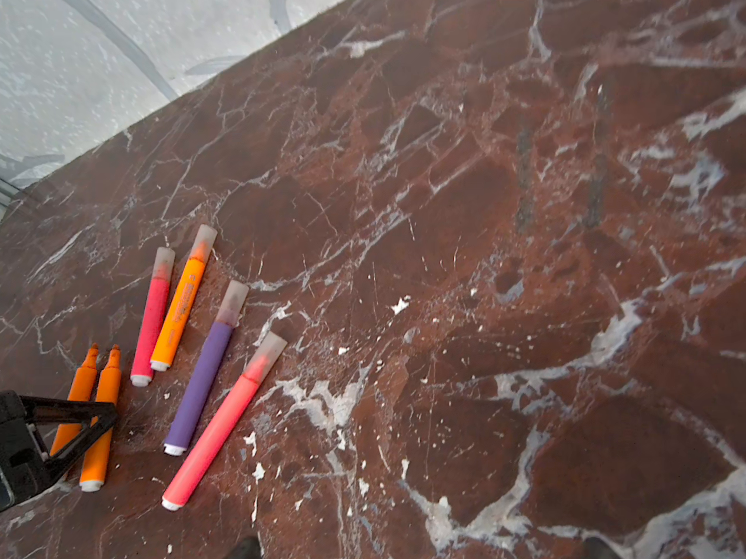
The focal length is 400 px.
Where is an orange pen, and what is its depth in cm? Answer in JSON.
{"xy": [95, 468], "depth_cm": 32.0}
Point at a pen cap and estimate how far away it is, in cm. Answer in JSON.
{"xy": [236, 292], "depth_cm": 33.3}
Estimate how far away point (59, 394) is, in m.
0.398
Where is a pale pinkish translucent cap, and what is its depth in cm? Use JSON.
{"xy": [259, 365], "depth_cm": 28.9}
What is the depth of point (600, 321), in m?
0.216
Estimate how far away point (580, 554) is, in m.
0.182
